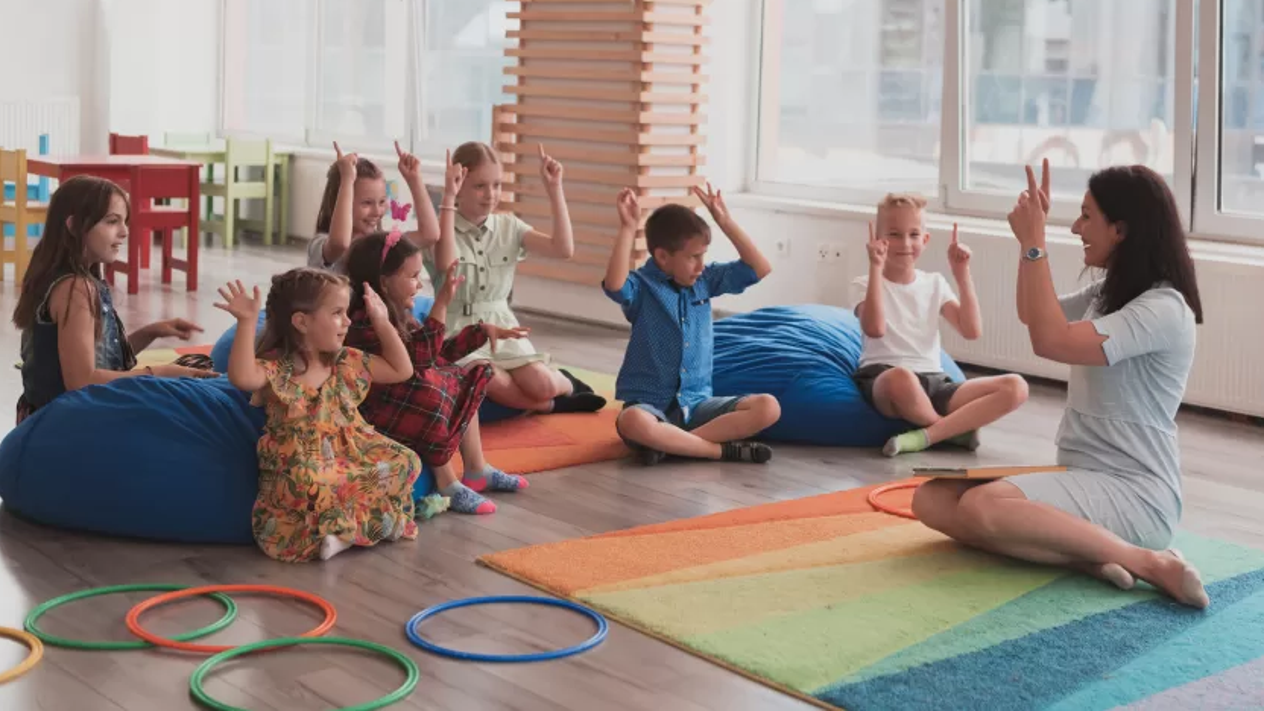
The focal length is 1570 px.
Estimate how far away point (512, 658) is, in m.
3.053
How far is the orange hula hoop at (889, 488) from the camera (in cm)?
416.8
